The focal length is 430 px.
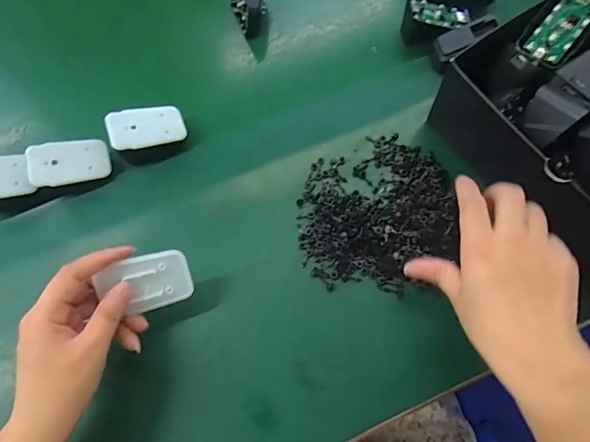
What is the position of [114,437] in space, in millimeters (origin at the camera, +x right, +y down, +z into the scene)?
(-139, 167, 338)

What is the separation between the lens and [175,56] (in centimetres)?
85.8

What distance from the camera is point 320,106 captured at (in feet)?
1.477

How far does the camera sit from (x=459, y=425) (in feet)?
1.538

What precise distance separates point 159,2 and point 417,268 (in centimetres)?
69.8

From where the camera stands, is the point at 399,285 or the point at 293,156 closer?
the point at 399,285

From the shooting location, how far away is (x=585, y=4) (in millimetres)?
355

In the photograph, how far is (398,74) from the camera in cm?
46.0

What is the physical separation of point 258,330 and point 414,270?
14.0 centimetres

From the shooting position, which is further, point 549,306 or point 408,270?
point 408,270

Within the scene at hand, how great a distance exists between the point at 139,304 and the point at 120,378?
0.232ft

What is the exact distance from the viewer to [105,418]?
0.343 m

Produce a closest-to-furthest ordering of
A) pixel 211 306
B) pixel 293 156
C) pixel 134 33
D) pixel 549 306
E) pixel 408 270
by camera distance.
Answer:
pixel 549 306 < pixel 408 270 < pixel 211 306 < pixel 293 156 < pixel 134 33

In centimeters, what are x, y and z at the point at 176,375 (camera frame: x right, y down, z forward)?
(-9.8, 12.8, 36.0)

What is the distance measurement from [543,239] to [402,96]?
21.7 cm

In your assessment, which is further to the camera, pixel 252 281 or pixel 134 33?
pixel 134 33

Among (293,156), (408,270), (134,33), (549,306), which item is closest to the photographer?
(549,306)

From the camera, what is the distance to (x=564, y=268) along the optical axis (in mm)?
281

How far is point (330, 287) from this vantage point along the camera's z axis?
379 mm

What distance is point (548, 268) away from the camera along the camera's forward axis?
0.910 feet

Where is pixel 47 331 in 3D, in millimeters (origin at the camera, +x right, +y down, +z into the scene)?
(-160, 71, 281)

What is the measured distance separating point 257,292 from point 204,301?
0.151ft

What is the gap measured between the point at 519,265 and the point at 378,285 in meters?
0.126
